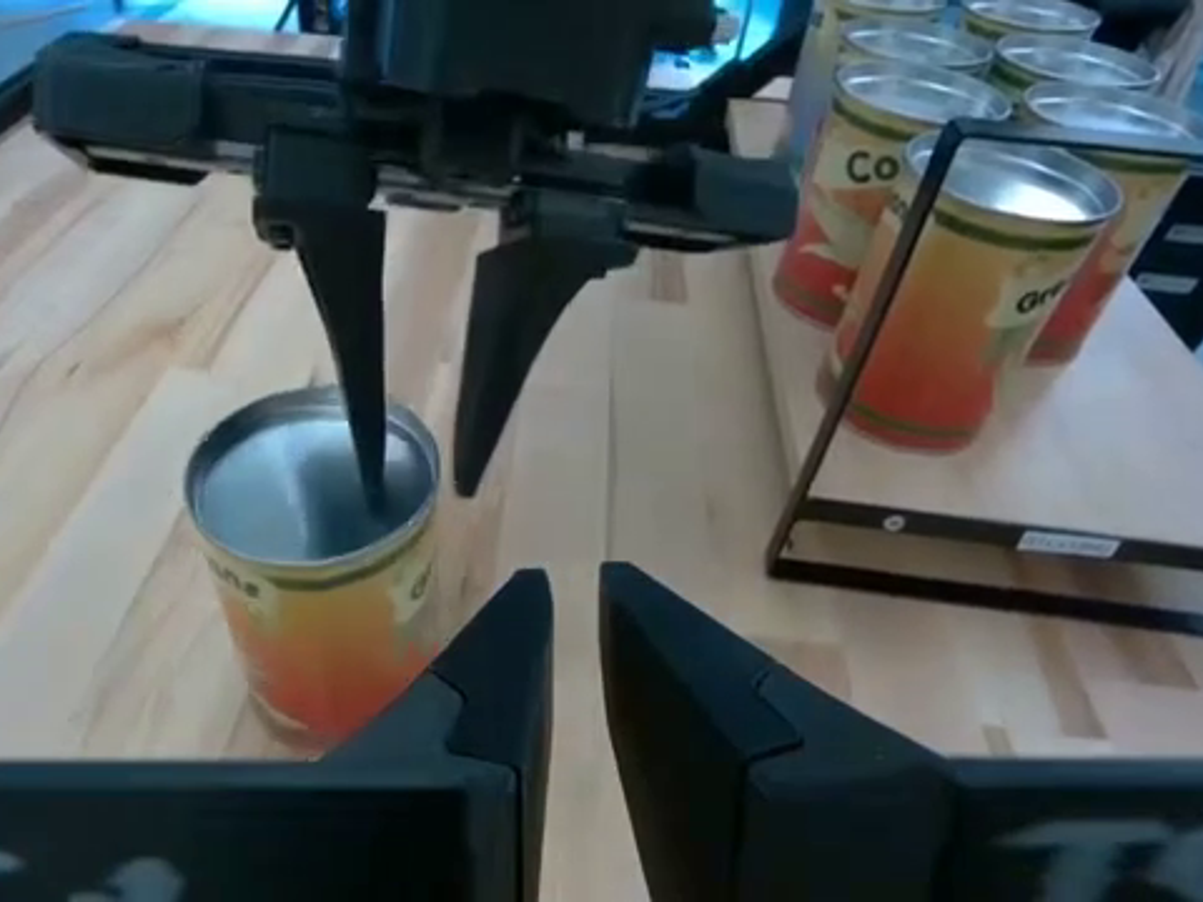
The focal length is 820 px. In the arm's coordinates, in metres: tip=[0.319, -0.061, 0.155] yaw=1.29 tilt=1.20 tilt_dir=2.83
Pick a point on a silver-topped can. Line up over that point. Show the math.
Silver-topped can: at (1036, 58)
Where the gripper would land: below the picture
Offset right in the picture ≈ 0.233 m
Offset up in the picture ≈ 0.321 m
Picture right, in the arm's axes = (cos(yaw), sin(yaw)) = (cos(1.29), sin(1.29)) = (0.277, 0.961)
Picture up, in the arm's axes = (-sin(yaw), cos(yaw)) = (-0.961, 0.277)
Move = offset right × picture right + offset up × picture up = 0.233 × (0.277, 0.961) + 0.321 × (-0.961, 0.277) = (-0.244, 0.313) m
Target = tip + move = (0.319, -0.061) + (-0.244, 0.313) = (0.075, 0.252) m
Length of the move = √((-0.244)² + 0.313²) = 0.397 m
Lined up before the move (within 0.02 m)? 0.397 ≥ 0.02, so no
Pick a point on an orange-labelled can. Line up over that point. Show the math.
Orange-labelled can: at (1026, 204)
Where the gripper would land: below the picture
Offset right in the picture ≈ 0.156 m
Offset up in the picture ≈ 0.172 m
Picture right, in the arm's axes = (cos(yaw), sin(yaw)) = (cos(1.29), sin(1.29)) = (0.277, 0.961)
Picture up, in the arm's axes = (-sin(yaw), cos(yaw)) = (-0.961, 0.277)
Move = offset right × picture right + offset up × picture up = 0.156 × (0.277, 0.961) + 0.172 × (-0.961, 0.277) = (-0.122, 0.198) m
Target = tip + move = (0.319, -0.061) + (-0.122, 0.198) = (0.197, 0.137) m
Length of the move = √((-0.122)² + 0.198²) = 0.233 m
Lined up before the move (within 0.02 m)? 0.233 ≥ 0.02, so no
